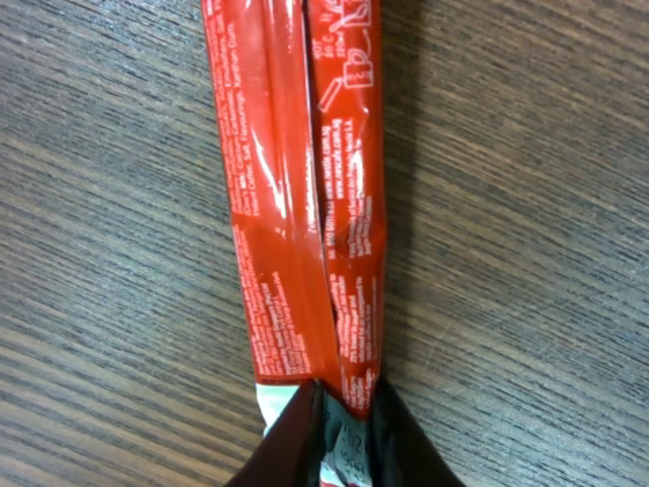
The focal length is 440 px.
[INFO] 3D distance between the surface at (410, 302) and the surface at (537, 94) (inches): 1.8
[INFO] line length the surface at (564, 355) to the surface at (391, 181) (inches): 1.9
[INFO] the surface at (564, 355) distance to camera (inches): 3.3
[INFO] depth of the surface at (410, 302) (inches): 3.5
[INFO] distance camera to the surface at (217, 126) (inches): 3.4
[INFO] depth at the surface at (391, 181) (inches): 3.2
